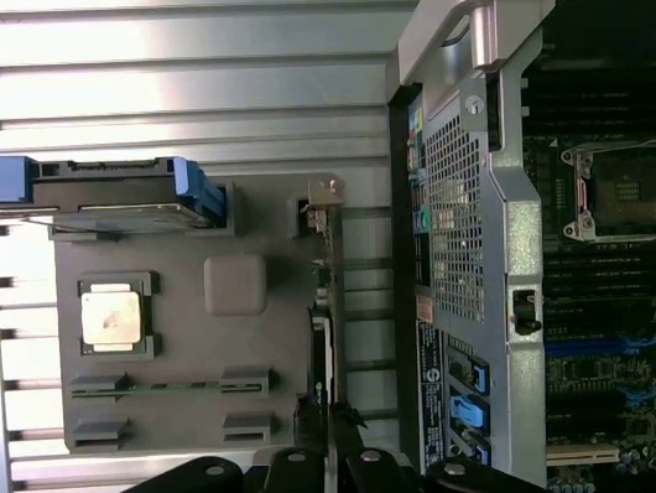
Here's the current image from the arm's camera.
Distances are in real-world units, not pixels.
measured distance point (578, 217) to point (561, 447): 0.175 m.
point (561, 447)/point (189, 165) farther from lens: Point (561, 447).
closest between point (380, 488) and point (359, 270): Point (380, 488).
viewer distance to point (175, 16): 0.374 m.
